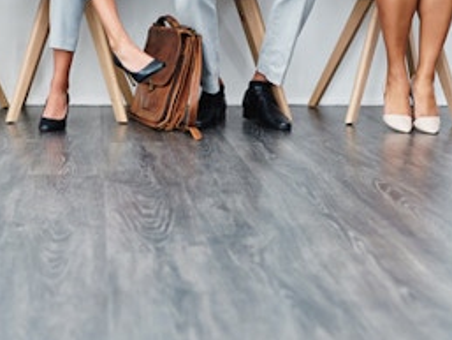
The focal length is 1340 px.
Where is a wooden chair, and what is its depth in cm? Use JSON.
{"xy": [370, 48], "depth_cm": 397.2}
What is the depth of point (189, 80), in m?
3.73
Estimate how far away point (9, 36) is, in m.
4.46
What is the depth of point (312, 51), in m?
4.46
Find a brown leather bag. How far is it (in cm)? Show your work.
Pixel: (171, 80)
Edge pixels: (166, 129), (174, 18)
Apparent size = √((174 - 166)² + (129 - 18)²) = 111 px
Real size ≈ 31.1 cm
Depth = focal length · real size / apparent size = 1340 · 31.1 / 111 = 375.4 cm
